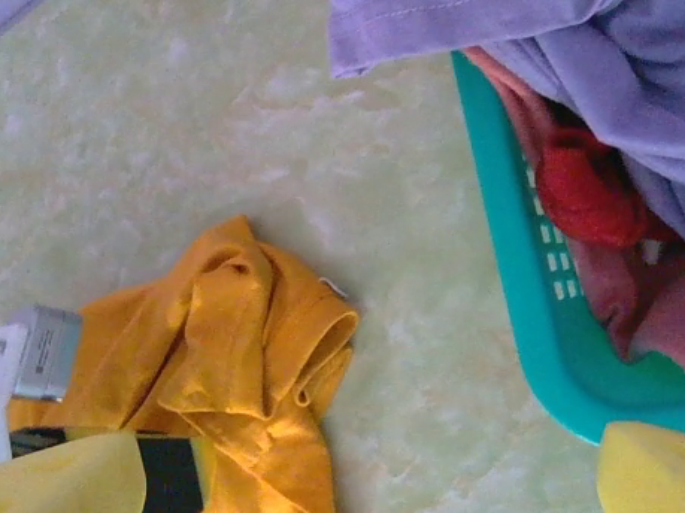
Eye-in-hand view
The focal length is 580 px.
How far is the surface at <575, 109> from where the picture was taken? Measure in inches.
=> Its depth is about 7.1 inches.
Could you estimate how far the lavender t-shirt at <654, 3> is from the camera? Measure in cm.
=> Roughly 16.6 centimeters.
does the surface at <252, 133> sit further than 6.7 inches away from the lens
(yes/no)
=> Yes
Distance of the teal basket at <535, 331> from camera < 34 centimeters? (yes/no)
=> Yes
